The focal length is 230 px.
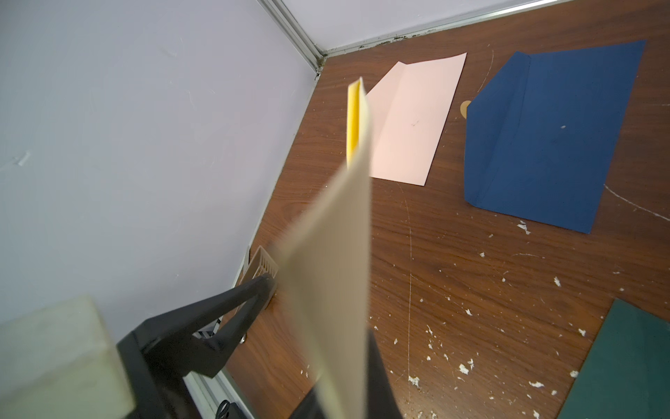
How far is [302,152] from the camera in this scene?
591mm

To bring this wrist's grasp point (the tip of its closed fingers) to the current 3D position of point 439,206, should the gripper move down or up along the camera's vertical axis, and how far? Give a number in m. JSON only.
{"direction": "up", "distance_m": 0.054}

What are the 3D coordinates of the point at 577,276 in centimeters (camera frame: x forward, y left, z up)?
(24.9, -24.9, -6.7)

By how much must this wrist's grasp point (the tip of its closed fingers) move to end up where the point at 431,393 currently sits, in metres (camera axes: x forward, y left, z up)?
(0.181, -0.102, -0.153)

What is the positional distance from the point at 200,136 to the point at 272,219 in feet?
0.729

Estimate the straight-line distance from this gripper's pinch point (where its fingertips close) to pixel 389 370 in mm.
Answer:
268

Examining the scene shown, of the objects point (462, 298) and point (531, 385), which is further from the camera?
point (462, 298)

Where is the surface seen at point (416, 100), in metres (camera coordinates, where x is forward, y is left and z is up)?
(0.433, -0.134, 0.187)

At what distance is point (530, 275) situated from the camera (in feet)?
0.887

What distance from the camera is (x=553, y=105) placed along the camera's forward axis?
0.309 meters

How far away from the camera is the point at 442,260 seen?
12.96 inches

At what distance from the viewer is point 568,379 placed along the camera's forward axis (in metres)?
0.224

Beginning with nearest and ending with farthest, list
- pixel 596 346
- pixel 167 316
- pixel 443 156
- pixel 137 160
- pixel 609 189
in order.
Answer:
pixel 167 316, pixel 596 346, pixel 609 189, pixel 443 156, pixel 137 160

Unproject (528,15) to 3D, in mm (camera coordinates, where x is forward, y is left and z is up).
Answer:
(366, -289, 285)

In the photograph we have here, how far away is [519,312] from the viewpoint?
0.263m

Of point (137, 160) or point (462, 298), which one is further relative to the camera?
point (137, 160)

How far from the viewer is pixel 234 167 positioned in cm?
55.1

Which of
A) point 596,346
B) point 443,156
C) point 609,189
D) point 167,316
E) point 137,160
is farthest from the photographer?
point 137,160

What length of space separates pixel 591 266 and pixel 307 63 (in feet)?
2.266

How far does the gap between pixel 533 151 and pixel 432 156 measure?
12.8 centimetres

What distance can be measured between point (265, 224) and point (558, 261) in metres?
0.534

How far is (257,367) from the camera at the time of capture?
426 mm

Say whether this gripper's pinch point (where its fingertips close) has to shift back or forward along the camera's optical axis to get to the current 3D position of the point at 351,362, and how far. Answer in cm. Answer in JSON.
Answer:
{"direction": "back", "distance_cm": 2.3}

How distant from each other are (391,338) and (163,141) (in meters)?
0.516

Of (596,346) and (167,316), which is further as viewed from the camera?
(596,346)

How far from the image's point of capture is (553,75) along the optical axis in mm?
317

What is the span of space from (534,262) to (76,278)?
689 millimetres
